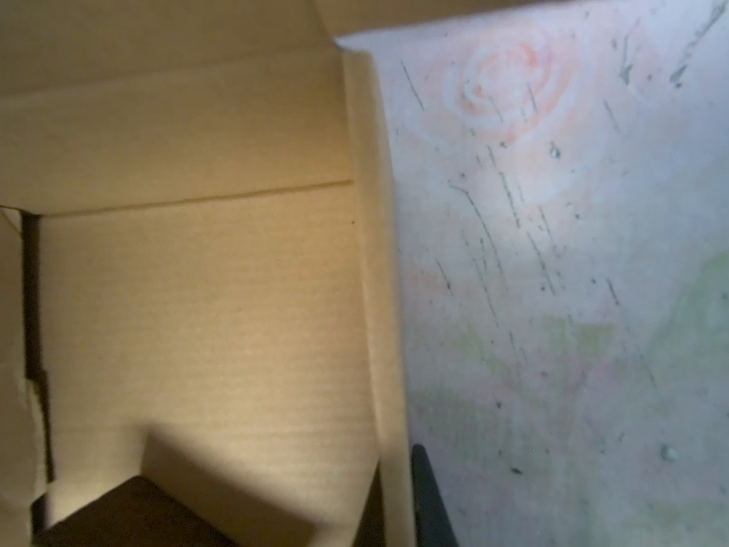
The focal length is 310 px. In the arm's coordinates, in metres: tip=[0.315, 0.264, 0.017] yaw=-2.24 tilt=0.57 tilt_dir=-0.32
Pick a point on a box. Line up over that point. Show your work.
Box: at (201, 308)
Where the gripper would land: (399, 457)
Offset right in the picture ≈ -0.070 m
Offset up in the picture ≈ 0.044 m
Picture right, in the arm's axes = (cos(yaw), sin(yaw)) = (cos(-2.24), sin(-2.24)) = (-0.620, -0.784)
Picture up, in the arm's axes = (-sin(yaw), cos(yaw)) = (0.784, -0.620)
Move = offset right × picture right + offset up × picture up = -0.070 × (-0.620, -0.784) + 0.044 × (0.784, -0.620) = (0.078, 0.028) m
Goal = tip + move = (0.315, 0.264) + (0.078, 0.028) = (0.393, 0.292) m
Length of the move = √(0.078² + 0.028²) = 0.083 m
Lined up to begin with (within 0.02 m)? 0.083 ≥ 0.02, so no
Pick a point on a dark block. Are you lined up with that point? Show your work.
Dark block: at (135, 514)
Where the gripper would land: (399, 457)
Offset right in the picture ≈ -0.082 m
Offset up in the picture ≈ -0.016 m
Picture right, in the arm's axes = (cos(yaw), sin(yaw)) = (cos(-2.24), sin(-2.24)) = (-0.620, -0.784)
Picture up, in the arm's axes = (-sin(yaw), cos(yaw)) = (0.784, -0.620)
Move = offset right × picture right + offset up × picture up = -0.082 × (-0.620, -0.784) + (-0.016) × (0.784, -0.620) = (0.038, 0.074) m
Goal = tip + move = (0.315, 0.264) + (0.038, 0.074) = (0.353, 0.338) m
Length of the move = √(0.038² + 0.074²) = 0.083 m
Lined up (within 0.02 m)? 0.083 ≥ 0.02, so no
